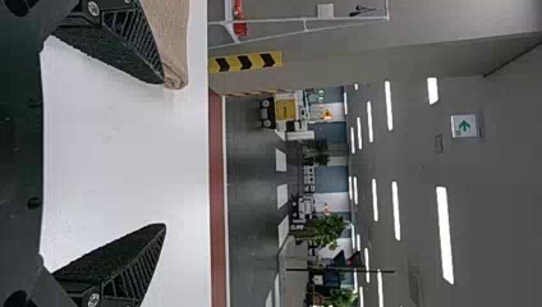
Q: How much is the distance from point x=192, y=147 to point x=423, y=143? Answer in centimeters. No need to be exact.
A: 460 centimeters
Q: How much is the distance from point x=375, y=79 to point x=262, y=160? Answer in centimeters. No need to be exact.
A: 303 centimeters
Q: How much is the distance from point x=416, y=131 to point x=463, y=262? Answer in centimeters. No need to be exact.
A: 221 centimeters
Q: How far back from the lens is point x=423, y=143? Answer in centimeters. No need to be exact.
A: 440 centimeters
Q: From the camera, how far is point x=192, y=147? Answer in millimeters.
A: 566 millimeters
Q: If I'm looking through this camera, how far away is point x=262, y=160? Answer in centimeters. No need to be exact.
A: 537 centimeters
